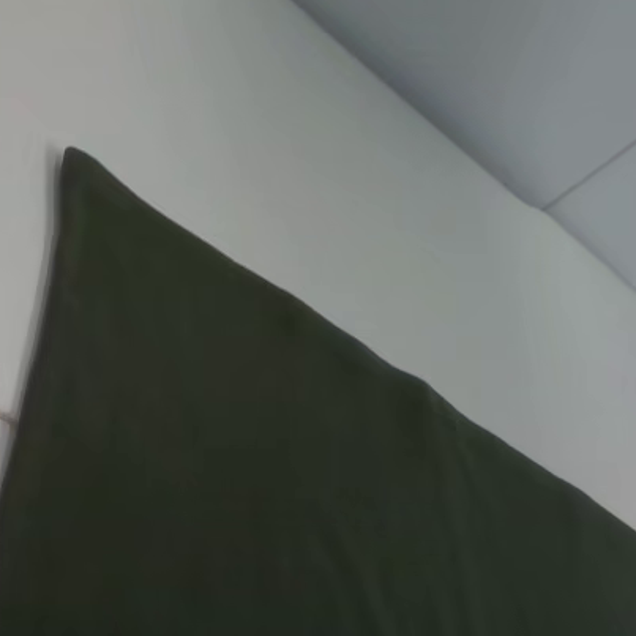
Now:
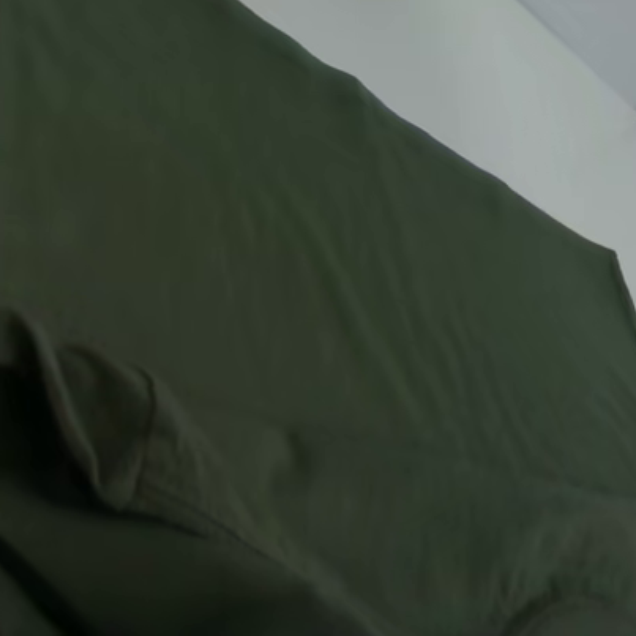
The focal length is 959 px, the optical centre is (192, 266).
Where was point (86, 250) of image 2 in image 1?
[96, 610]
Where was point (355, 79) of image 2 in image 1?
[425, 384]
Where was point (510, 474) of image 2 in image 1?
out of view
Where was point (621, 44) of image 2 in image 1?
out of view
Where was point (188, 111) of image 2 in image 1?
[235, 432]
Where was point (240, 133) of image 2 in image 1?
[289, 454]
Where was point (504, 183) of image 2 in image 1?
[587, 496]
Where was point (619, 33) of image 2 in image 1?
out of view
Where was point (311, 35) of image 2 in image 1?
[382, 332]
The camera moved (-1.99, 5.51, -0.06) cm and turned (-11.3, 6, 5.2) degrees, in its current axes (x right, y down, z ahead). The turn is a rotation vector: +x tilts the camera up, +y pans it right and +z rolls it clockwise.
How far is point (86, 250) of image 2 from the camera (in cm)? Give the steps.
Same point in image 1: (96, 610)
Lens distortion: small
Corrected for the turn = (96, 610) rotated by (11.3, -6, -5.2) degrees = (23, 423)
Disparity in y = 423 - 250 = 173 px
Pixels from centre = 423 - 266 = 157 px
Depth = (focal length × move down - pixels from centre × move ahead) / disparity = (959 × 5.51 - 157 × (-0.06)) / 173 = (5284.09 - (-9.42)) / 173 = 5293.51 / 173 = 30.6 cm
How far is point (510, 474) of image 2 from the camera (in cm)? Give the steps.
Same point in image 1: out of view, so can't triangulate
Depth ≈ 42.2 cm
